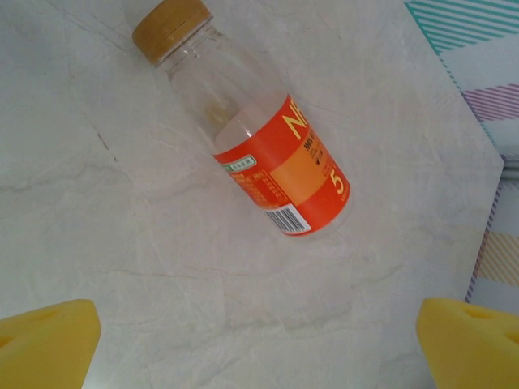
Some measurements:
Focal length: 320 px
The tan cap near <170, 27> appears at a camera distance of 15 cm.
The lateral and vertical move bringing the gripper in line with the tan cap near <170, 27> is 4 cm left and 8 cm up.
